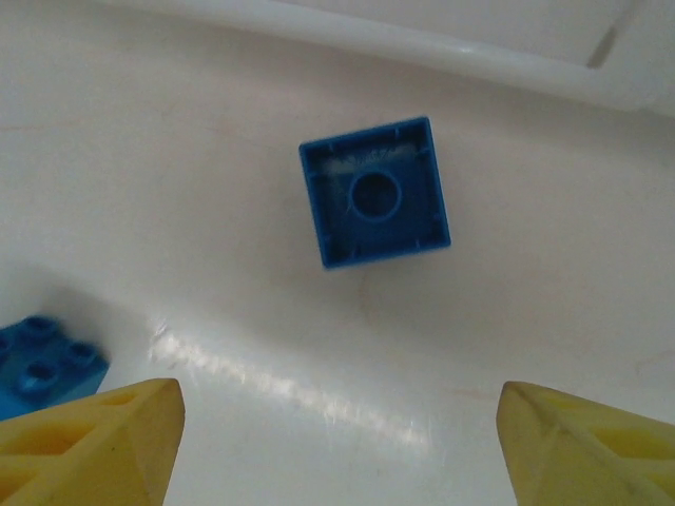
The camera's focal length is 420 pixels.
Operator: If a zoomed-in crop is centered on the blue brick located at (373,183) and I want it on the blue lego located at (47,369) instead, which way do I slide the crop, left or right?
Robot: left
Operator: If a sheet were pulled sideways across the picture so it covered the blue lego located at (47,369) before the blue brick located at (373,183), which side would it come from, right or left?
Robot: left
